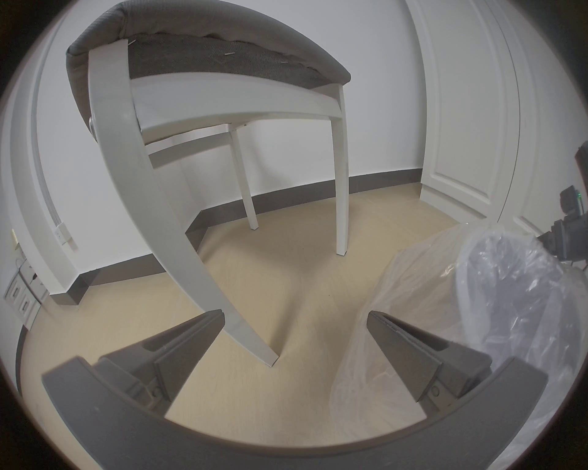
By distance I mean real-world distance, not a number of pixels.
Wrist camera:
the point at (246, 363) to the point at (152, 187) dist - 0.324 m
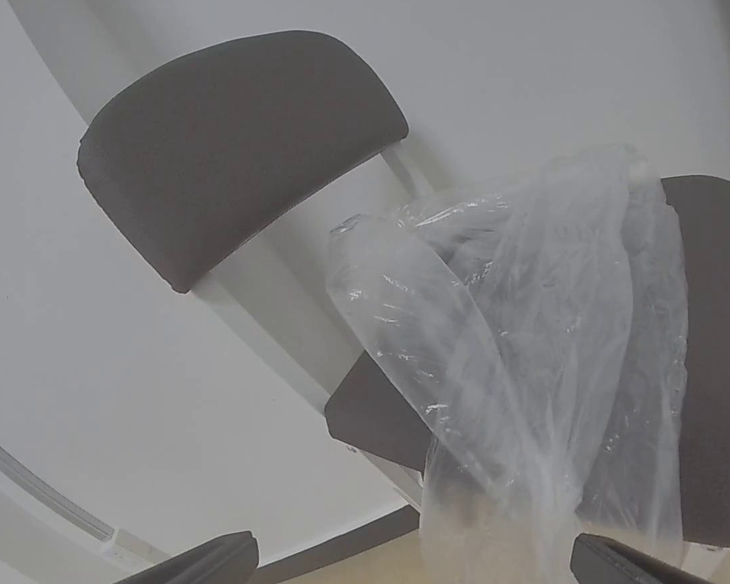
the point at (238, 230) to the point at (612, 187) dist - 0.327 m
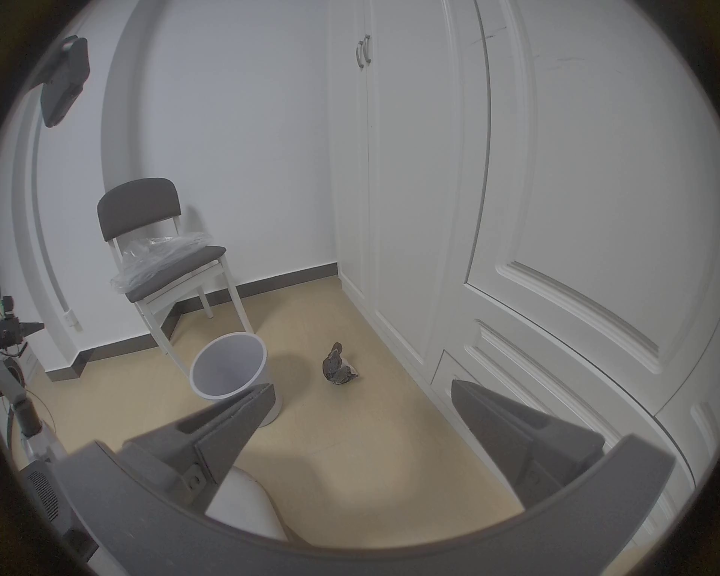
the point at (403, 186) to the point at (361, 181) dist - 0.234 m
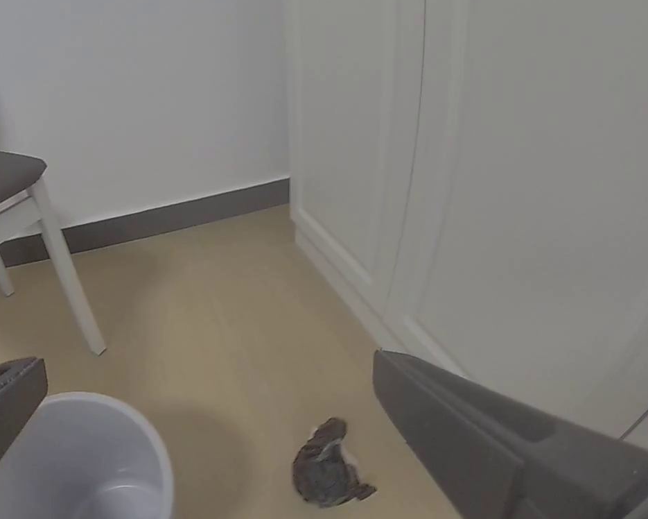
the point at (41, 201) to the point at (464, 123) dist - 0.602 m
